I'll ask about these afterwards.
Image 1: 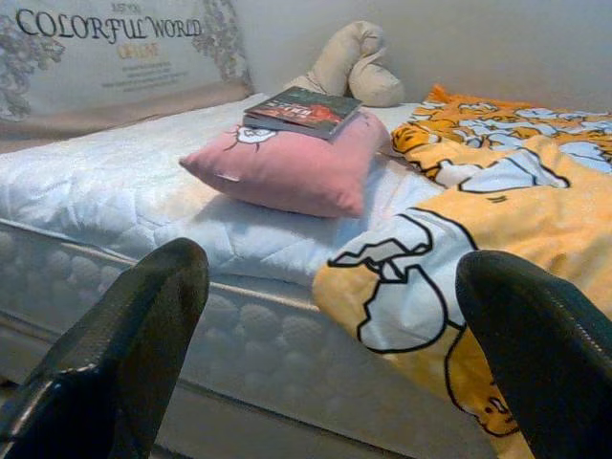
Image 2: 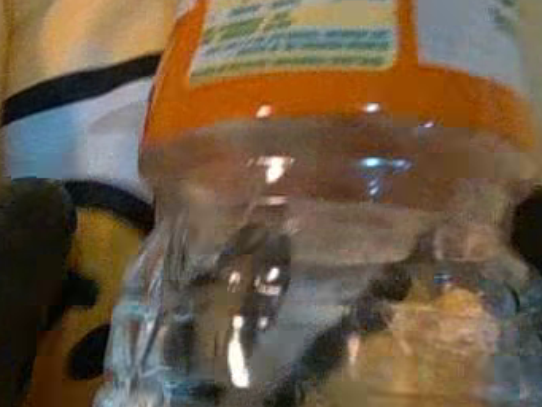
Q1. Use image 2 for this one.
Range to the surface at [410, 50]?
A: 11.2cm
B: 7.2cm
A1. B: 7.2cm

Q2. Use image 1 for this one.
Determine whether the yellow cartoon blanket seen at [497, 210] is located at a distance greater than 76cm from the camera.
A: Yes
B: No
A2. B: No

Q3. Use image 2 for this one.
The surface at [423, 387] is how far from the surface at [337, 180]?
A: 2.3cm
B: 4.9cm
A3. A: 2.3cm

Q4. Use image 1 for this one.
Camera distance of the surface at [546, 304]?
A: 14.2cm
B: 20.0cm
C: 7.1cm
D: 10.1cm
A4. C: 7.1cm

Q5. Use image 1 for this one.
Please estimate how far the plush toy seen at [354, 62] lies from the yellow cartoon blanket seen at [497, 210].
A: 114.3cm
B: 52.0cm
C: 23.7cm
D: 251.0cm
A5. A: 114.3cm

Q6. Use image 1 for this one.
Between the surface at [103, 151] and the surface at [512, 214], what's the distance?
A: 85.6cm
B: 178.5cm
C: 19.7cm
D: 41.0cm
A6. A: 85.6cm

